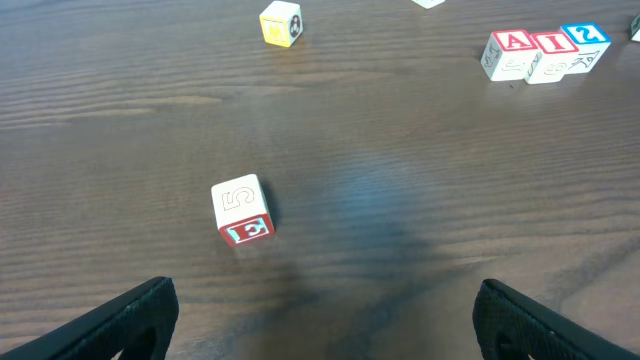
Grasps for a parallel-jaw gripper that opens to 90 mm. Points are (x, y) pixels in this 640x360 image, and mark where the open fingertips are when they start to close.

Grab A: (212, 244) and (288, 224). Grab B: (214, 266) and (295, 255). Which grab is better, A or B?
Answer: A

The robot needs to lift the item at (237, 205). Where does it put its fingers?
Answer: [[208, 229], [284, 205]]

